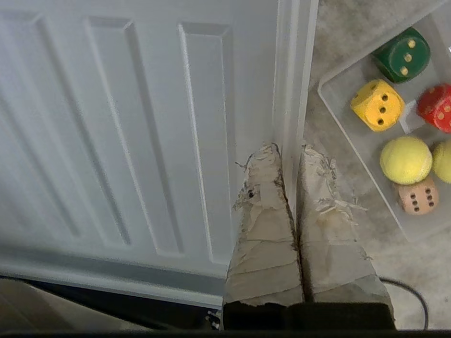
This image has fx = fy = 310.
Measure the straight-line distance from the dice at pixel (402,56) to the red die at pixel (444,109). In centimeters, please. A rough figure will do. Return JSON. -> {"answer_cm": 9}
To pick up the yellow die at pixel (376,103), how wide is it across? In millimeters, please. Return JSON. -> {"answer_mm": 60}
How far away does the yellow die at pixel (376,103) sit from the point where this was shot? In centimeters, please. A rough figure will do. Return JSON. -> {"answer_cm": 37}
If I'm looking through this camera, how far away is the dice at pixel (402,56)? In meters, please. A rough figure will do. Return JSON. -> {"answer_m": 0.35}
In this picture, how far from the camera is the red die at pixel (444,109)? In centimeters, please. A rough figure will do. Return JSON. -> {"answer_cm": 38}
